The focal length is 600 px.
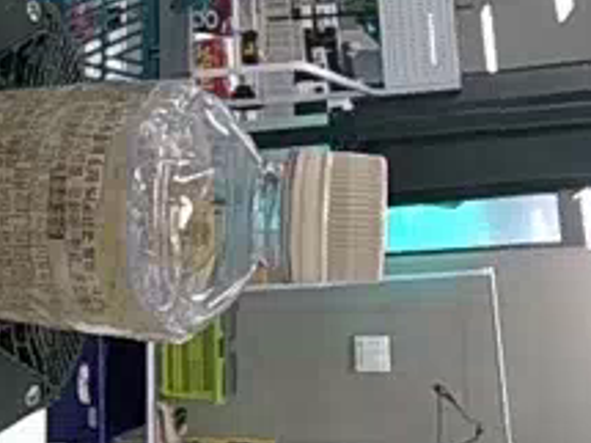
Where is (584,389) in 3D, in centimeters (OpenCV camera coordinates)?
(97.4, 56.5, 201.8)

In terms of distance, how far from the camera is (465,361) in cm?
208.1

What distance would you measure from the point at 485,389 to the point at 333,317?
571mm

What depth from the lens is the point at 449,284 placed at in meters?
2.124

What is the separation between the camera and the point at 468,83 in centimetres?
153.4

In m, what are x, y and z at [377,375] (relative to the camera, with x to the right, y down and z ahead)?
(0.290, 0.539, 2.116)

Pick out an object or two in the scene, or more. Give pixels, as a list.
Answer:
- bottle (4, 210)

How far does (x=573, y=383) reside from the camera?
202.5 cm

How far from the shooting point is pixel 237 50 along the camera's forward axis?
4.593 feet

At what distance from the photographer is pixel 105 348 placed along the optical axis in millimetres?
1942

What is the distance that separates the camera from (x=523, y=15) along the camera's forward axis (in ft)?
15.940

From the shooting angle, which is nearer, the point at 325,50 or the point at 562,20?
the point at 562,20

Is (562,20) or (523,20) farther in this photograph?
(523,20)

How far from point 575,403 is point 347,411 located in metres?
0.769

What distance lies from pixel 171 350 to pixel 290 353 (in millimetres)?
446

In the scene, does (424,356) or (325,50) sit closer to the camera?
(424,356)

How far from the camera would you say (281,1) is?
6.041m

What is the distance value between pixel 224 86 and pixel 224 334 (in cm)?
87.4
